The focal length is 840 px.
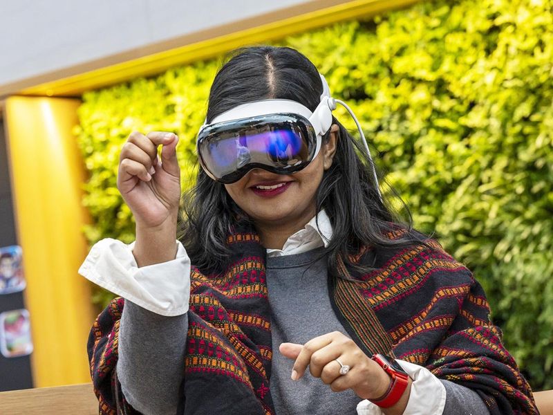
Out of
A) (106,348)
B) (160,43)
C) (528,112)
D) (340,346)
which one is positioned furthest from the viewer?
(160,43)

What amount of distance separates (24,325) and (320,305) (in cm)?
401

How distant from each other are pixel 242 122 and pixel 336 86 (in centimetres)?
249

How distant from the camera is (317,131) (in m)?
2.44

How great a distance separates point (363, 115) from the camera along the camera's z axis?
15.1 feet

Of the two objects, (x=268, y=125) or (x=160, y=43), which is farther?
(x=160, y=43)

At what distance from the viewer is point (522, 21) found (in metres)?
4.05

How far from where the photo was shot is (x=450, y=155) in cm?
432

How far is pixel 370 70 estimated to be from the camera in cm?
464

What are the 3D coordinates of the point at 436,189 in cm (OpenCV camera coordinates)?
(83, -10, 436)

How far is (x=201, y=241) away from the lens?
2529 millimetres

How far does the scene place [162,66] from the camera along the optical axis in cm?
560

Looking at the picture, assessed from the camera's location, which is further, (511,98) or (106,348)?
(511,98)

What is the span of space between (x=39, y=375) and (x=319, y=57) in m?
2.83

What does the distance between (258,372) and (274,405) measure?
12cm

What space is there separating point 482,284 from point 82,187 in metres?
3.10

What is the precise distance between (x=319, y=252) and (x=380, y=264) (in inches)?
7.2

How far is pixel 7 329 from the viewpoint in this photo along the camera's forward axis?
5.96 m

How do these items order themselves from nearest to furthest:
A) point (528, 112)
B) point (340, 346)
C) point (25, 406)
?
point (340, 346) < point (25, 406) < point (528, 112)

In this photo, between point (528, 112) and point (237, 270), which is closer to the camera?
point (237, 270)

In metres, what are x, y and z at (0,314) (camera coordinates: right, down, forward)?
(-1.98, 0.77, 6.02)

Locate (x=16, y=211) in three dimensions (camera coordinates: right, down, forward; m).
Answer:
(-1.80, 0.03, 5.83)

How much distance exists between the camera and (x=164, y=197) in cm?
199
